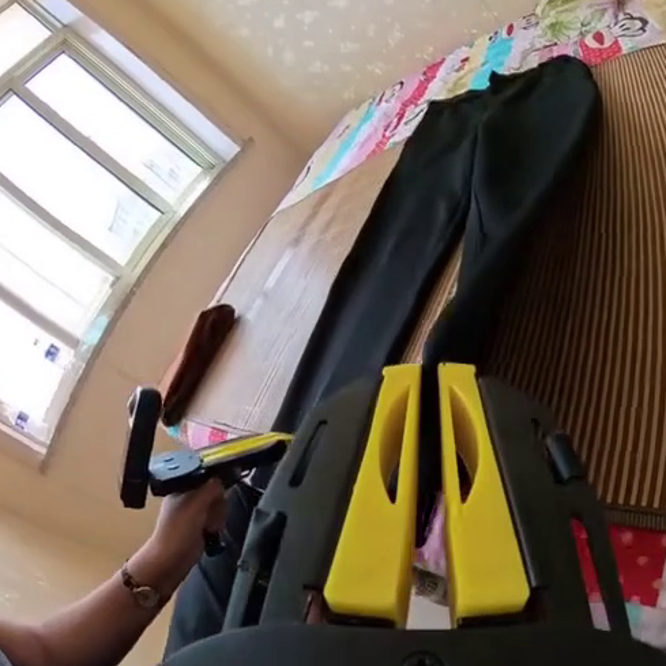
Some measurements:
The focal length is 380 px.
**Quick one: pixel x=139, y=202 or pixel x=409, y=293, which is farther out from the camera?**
Pixel x=139, y=202.

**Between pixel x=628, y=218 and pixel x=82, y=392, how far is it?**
201.2 centimetres.

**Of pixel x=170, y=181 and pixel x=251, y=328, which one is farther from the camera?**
Pixel x=170, y=181.

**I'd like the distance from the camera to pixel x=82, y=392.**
161.6 centimetres.

